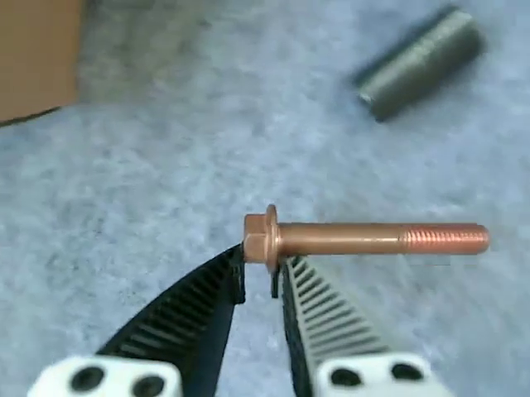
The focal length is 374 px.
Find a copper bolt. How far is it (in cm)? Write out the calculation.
Location: (364, 240)
Edges: (244, 238), (489, 238)
Size in the image = 489 − 244 = 245 px
Physical size ≈ 7.2 cm
Depth = focal length × physical size / size in the image = 374 × 7.2 / 245 = 11.0 cm
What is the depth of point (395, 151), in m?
0.121
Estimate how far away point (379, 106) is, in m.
0.114
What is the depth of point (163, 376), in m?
0.070
